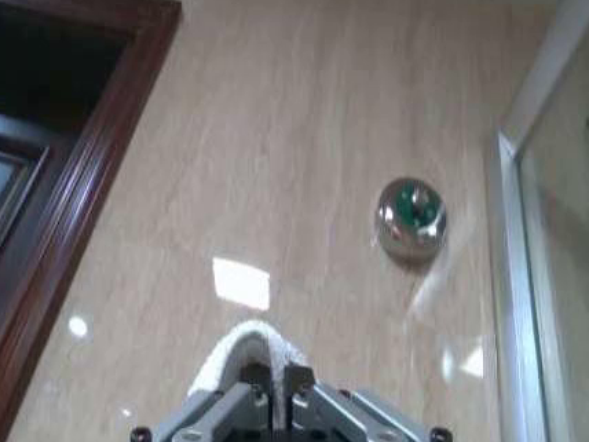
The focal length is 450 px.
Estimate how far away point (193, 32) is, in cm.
76.8
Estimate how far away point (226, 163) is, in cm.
63.5
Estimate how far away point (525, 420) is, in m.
0.446
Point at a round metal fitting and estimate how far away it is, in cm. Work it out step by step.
Pixel: (410, 211)
Endpoints: (376, 220), (446, 220)
Size in pixels = 446 - 376 = 70 px
Actual size ≈ 8.6 cm
Distance from the camera = focal length * actual size / size in pixels = 450 * 8.6 / 70 = 55.3 cm
